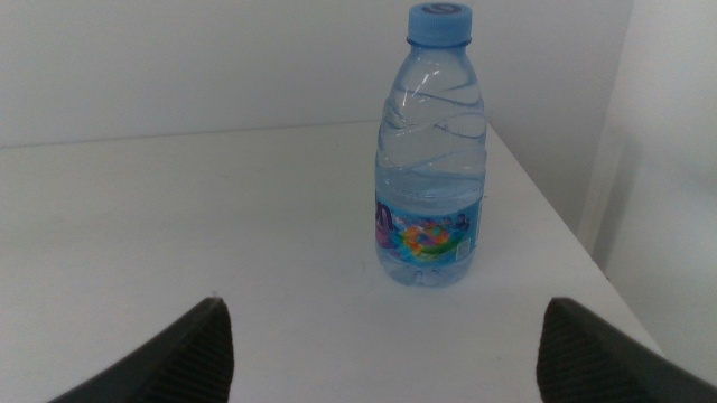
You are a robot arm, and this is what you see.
8.9 centimeters forward along the gripper axis — would that still leave it short of the blue cap? Yes
Figure out if the end effector must move up or down in its own image frame to point at the blue cap. up
Along the direction of approach, how far does the bottle lie ahead of the tips? In centimeters, please. Just the number. 15.7
How far should you strafe to line up with the bottle? In centimeters, please. right: 3.1
